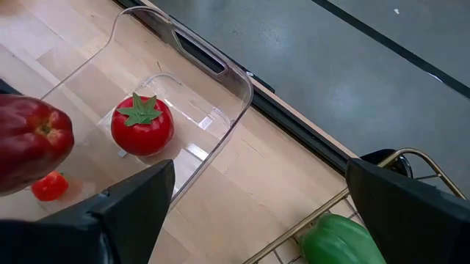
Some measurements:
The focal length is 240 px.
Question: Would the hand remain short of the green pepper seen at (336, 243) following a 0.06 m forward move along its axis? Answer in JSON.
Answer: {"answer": true}

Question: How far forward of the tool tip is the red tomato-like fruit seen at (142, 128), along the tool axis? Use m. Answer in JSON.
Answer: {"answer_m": 0.144}

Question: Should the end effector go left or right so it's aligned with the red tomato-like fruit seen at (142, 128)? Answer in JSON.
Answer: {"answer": "left"}

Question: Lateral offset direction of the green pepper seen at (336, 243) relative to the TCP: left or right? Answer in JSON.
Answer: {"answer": "right"}

